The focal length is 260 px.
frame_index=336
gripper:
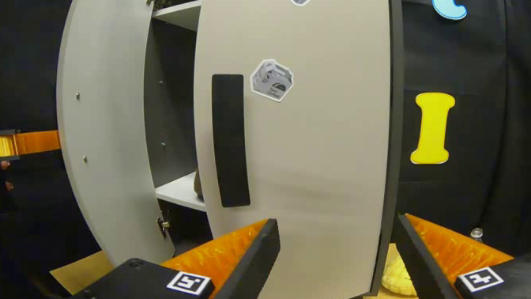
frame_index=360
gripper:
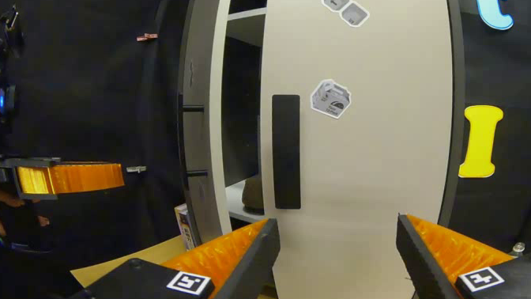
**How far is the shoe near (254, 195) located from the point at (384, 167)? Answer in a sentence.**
That's roughly 29.9 centimetres.

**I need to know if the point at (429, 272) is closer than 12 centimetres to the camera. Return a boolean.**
true

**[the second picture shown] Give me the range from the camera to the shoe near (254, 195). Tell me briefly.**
Close to 53.2 centimetres.

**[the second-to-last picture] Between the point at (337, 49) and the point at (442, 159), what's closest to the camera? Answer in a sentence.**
The point at (337, 49) is in front.

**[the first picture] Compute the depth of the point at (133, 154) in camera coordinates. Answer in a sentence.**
I'd estimate 49.9 centimetres.

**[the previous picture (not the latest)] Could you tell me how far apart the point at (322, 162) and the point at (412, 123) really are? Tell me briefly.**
About 69.9 centimetres, straight-line.

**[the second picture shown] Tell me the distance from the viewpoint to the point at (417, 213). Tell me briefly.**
30.8 centimetres.

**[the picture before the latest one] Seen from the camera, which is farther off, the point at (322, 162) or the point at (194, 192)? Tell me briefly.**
Looks like the point at (194, 192).

